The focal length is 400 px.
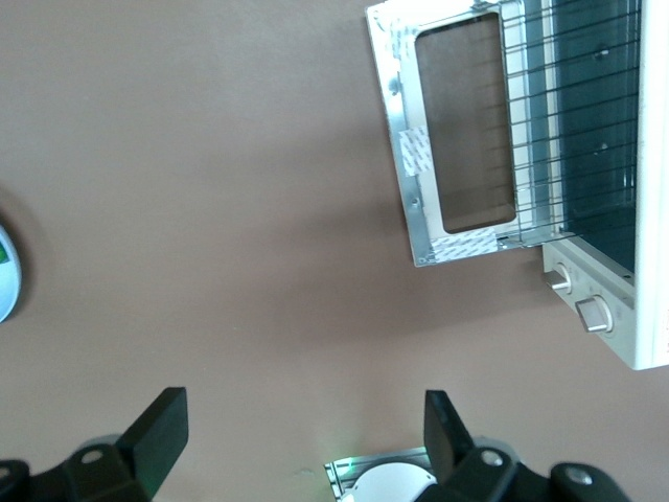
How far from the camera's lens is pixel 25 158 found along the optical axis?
47.7cm

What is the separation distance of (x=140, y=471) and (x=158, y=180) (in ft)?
1.452

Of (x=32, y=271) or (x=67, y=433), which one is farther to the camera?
(x=67, y=433)

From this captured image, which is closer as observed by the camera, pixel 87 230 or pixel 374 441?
pixel 87 230

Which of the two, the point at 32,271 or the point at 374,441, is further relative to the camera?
the point at 374,441

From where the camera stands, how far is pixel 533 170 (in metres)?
0.447

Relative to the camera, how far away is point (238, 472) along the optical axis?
0.689 m

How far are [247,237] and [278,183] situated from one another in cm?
8.4

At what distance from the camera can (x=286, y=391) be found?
0.619 meters

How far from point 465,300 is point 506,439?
28.5cm

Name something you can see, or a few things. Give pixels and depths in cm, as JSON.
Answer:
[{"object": "door", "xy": [395, 126], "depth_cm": 43.3}, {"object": "knob panel", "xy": [618, 342], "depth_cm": 37.0}]

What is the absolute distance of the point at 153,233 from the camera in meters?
0.516

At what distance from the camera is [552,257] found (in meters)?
0.477

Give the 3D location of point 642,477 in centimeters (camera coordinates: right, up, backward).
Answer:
(53.1, -39.6, -70.1)

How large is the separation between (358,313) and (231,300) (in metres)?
0.176

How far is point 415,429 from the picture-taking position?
65.3 cm

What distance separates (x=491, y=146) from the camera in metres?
0.476

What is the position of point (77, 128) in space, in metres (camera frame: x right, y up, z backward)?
(-0.304, 0.144, -0.464)
